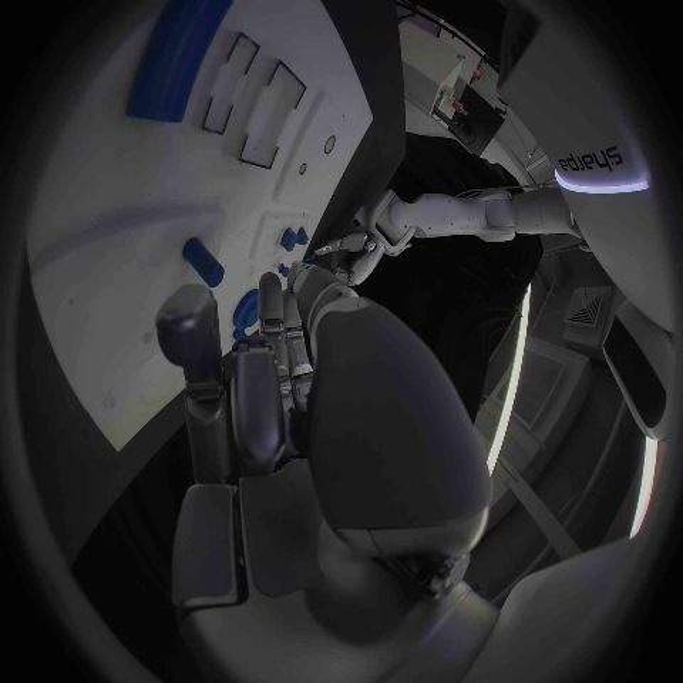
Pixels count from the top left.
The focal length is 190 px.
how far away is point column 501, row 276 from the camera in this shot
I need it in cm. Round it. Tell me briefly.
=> The camera is 105 cm from point column 501, row 276.
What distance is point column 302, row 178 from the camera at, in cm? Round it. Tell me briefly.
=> 21 cm.
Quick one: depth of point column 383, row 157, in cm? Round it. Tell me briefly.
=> Estimated at 42 cm.
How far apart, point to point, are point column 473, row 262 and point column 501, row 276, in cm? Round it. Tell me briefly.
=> Around 28 cm.
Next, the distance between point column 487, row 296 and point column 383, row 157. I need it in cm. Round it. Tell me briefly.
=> Roughly 112 cm.
